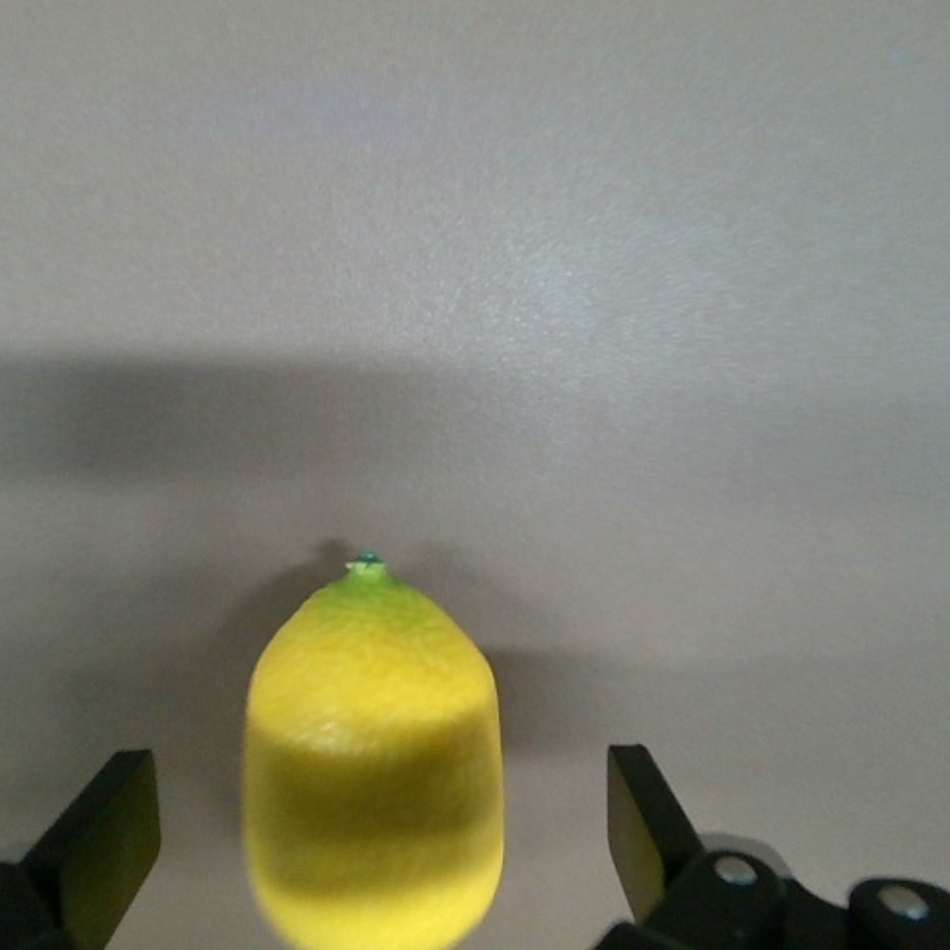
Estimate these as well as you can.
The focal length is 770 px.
The lemon lies roughly 0.023 meters from the fingertips.
